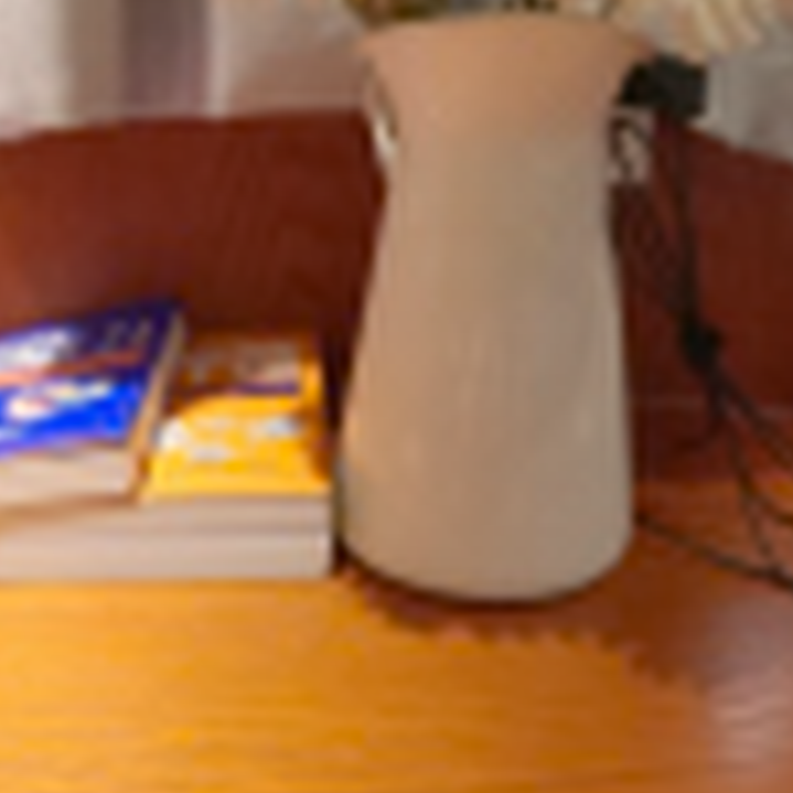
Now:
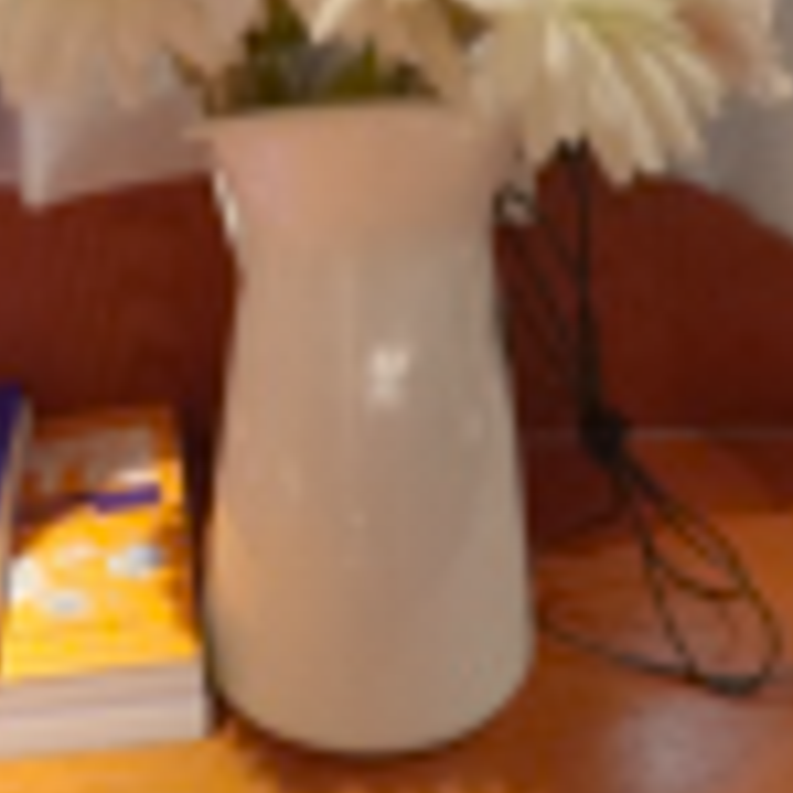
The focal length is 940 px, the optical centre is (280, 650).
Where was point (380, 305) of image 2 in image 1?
[503, 189]
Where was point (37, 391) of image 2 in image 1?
[192, 307]
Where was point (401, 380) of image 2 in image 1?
[520, 260]
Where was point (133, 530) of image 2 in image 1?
[274, 408]
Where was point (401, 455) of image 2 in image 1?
[521, 316]
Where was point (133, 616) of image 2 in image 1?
[272, 461]
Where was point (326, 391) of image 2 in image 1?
[460, 255]
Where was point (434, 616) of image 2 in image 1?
[542, 468]
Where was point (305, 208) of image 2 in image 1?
[449, 99]
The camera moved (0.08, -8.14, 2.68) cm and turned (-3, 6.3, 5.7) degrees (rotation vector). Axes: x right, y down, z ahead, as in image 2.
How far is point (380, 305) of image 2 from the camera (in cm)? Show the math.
Match in image 1: (503, 189)
Lens distortion: too large to triangulate
Depth ≈ 26.1 cm
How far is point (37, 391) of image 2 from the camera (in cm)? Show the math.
Match in image 1: (192, 307)
Lens distortion: too large to triangulate
Depth ≈ 47.7 cm
